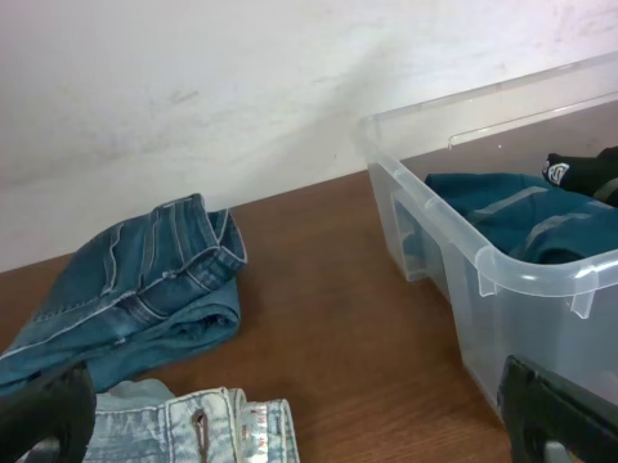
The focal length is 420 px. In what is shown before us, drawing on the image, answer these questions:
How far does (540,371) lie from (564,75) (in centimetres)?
40.3

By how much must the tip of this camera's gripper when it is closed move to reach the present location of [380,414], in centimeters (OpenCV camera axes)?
(5.0, 8.8, 18.2)

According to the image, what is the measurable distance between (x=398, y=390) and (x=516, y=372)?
21.8 cm

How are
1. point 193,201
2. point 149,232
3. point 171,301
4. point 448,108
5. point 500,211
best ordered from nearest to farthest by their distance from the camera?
point 500,211, point 171,301, point 448,108, point 149,232, point 193,201

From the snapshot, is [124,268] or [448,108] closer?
[448,108]

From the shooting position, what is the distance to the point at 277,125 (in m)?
0.59

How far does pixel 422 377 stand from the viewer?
0.30 metres

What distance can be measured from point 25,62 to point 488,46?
0.61 meters

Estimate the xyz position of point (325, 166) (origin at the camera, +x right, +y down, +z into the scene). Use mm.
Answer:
(24, -97, 629)

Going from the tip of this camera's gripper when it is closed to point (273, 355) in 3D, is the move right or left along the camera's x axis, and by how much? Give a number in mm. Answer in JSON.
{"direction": "left", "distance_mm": 27}

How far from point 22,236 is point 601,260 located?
26.72 inches

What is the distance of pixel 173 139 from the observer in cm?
56.9

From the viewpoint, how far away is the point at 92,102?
0.53 metres

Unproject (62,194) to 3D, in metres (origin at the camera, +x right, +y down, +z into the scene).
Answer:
(-0.345, -0.051, 0.575)

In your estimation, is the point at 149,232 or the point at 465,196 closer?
the point at 465,196

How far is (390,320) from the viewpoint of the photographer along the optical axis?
0.35 m

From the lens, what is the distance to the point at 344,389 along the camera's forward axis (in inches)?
11.85

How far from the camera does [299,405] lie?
29.7 cm

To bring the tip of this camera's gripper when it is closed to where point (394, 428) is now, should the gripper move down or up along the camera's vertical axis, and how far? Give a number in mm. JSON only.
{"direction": "down", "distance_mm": 92}

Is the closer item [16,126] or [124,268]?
[124,268]

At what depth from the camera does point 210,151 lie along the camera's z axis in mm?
586

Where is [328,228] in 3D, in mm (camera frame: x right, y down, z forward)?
(24, -4, 509)

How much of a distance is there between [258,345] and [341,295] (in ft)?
0.30

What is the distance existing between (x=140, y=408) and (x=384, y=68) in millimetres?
513

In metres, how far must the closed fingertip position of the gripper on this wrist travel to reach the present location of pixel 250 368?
0.26

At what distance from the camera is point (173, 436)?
0.24 m

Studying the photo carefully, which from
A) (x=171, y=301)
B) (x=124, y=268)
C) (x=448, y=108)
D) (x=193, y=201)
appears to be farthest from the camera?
(x=193, y=201)
